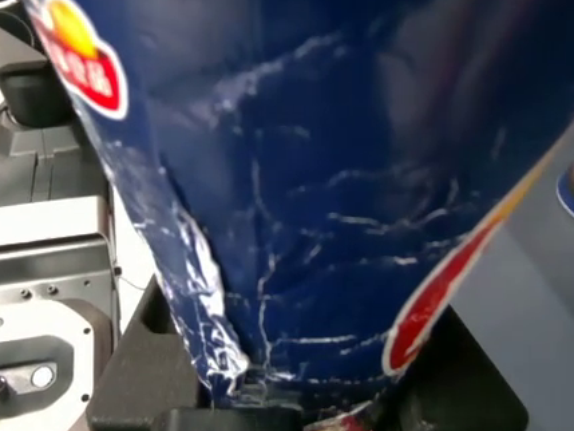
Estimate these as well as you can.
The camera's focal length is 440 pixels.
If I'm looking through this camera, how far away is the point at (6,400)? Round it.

32cm

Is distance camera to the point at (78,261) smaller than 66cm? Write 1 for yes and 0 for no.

1

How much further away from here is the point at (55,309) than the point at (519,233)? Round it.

9cm

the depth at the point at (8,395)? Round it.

33cm

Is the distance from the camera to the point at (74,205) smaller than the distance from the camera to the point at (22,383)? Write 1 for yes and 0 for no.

0

